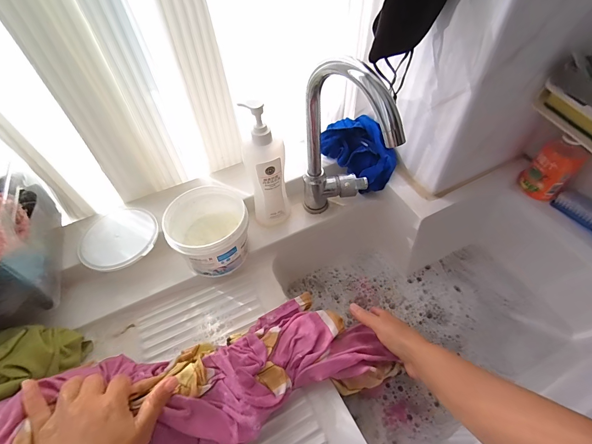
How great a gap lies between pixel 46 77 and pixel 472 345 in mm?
756

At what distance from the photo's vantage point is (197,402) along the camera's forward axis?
386 mm

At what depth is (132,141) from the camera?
0.54 m

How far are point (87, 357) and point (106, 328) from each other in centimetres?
4.7

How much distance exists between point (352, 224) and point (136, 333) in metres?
0.43

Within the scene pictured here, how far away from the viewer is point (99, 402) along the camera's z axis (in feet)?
1.10

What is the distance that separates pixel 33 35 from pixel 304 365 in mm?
500

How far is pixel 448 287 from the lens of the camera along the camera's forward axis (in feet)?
2.16

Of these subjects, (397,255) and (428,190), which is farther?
(397,255)

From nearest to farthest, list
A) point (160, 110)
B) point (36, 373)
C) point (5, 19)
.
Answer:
point (5, 19) → point (36, 373) → point (160, 110)

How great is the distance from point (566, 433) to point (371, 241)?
42.2 cm

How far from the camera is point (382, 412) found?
52.8 cm

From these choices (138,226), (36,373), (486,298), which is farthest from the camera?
(486,298)

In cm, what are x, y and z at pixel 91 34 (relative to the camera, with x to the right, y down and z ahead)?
(-25.3, -23.3, 40.6)

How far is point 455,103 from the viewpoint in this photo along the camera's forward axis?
0.47 metres

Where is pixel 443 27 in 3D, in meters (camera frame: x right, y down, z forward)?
(0.204, -0.268, 0.442)

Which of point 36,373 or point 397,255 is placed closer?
point 36,373

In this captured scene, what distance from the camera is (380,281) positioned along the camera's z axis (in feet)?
2.23

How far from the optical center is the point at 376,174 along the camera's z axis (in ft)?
2.00

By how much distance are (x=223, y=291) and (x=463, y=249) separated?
0.51 metres

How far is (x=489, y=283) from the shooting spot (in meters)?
0.65

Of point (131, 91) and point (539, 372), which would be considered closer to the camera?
point (131, 91)

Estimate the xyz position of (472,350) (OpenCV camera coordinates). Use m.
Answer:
(0.316, 0.228, 0.588)
